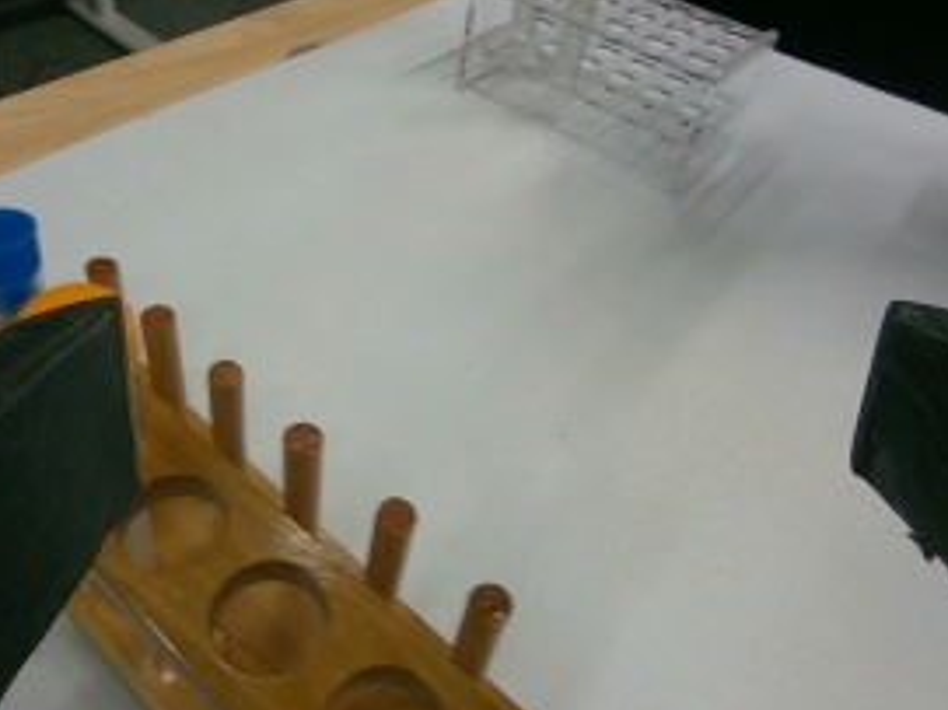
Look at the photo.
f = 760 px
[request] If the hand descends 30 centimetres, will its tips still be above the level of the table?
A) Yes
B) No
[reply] B) No
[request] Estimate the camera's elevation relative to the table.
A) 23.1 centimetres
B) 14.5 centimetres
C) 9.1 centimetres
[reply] A) 23.1 centimetres
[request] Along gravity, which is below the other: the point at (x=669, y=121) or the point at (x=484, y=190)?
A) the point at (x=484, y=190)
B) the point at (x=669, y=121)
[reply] A) the point at (x=484, y=190)
